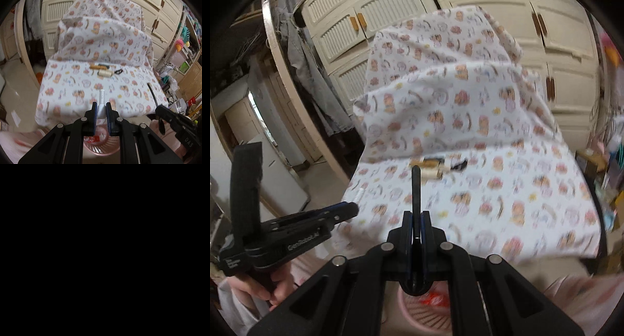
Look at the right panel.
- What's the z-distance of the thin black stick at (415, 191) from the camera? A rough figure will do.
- approximately 13 centimeters
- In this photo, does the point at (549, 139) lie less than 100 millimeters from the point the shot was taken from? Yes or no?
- no
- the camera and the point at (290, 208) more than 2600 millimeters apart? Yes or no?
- no
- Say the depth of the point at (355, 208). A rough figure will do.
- approximately 19 centimeters
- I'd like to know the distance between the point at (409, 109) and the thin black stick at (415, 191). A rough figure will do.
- approximately 24 centimeters
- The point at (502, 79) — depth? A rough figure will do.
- approximately 24 centimeters
